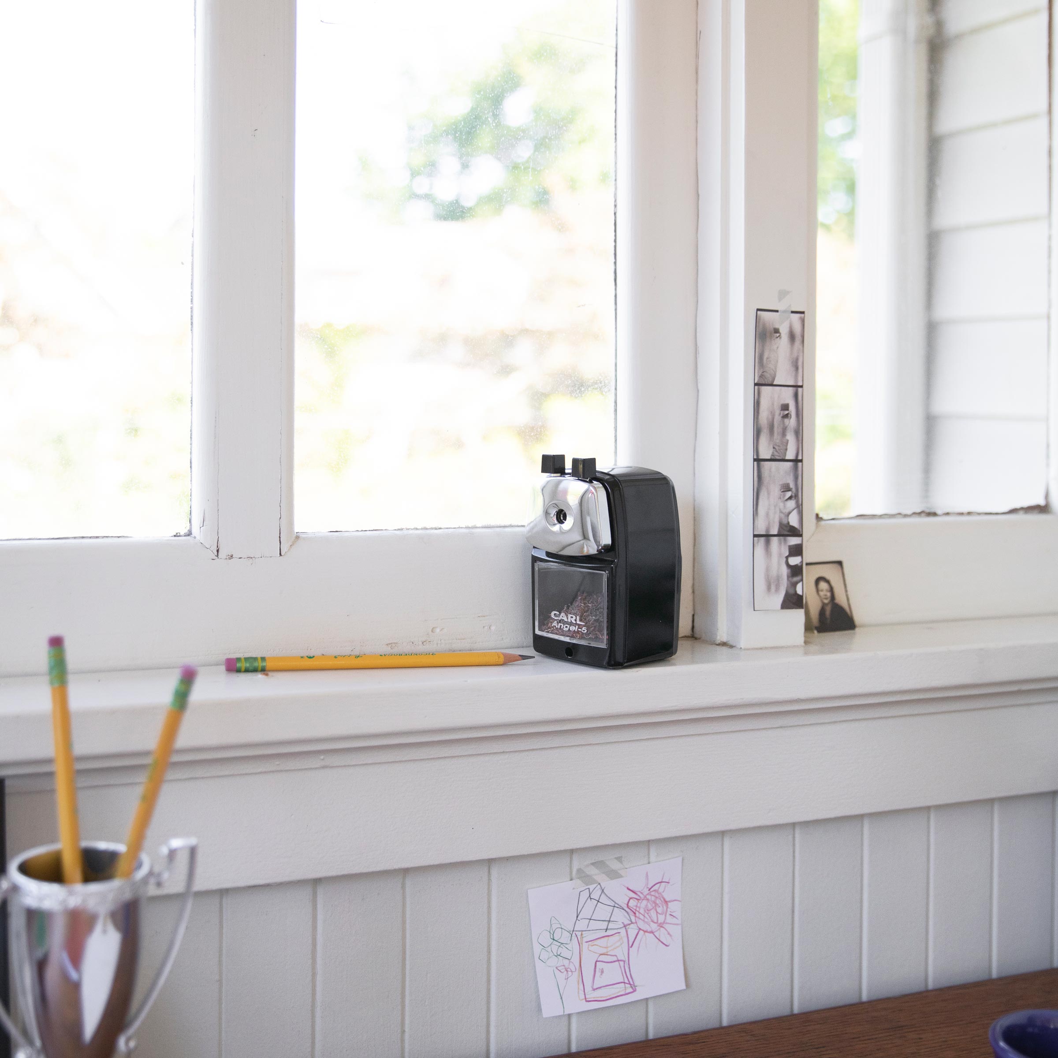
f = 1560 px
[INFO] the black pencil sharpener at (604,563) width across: 8.9 centimetres
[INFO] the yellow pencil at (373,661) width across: 0.8 centimetres
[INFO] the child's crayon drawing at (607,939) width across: 9.9 centimetres
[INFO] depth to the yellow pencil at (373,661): 93.6 centimetres
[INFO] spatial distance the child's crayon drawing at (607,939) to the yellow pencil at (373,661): 22.6 centimetres
